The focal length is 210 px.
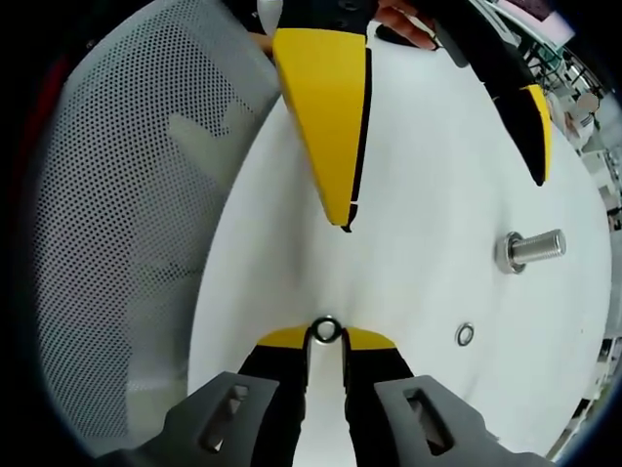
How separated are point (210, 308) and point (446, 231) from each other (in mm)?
183

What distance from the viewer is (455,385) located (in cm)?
10.2

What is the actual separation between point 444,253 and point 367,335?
3.42 inches

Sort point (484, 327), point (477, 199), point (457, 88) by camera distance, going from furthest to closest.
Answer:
point (457, 88)
point (477, 199)
point (484, 327)

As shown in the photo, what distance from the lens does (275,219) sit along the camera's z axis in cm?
14.1

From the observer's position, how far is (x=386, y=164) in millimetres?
145

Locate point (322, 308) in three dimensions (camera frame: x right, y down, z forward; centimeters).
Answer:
(0.7, 4.8, 12.6)

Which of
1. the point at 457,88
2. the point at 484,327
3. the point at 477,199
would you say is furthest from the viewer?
the point at 457,88

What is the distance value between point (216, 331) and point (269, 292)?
2.06 inches

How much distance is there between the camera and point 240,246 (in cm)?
13.8

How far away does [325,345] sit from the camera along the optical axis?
0.12 meters

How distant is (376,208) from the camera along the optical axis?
5.44 inches

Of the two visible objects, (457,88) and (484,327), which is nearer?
(484,327)

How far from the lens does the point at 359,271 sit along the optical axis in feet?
0.42

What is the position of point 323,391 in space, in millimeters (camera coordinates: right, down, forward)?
(8, 108, 112)

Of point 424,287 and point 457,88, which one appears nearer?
point 424,287

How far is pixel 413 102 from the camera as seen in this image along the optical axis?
161 millimetres

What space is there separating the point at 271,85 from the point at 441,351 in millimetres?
293

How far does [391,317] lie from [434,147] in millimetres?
145

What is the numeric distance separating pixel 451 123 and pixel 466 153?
0.04 metres

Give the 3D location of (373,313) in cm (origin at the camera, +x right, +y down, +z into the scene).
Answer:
(4.0, 5.1, 12.3)

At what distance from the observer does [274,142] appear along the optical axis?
156mm
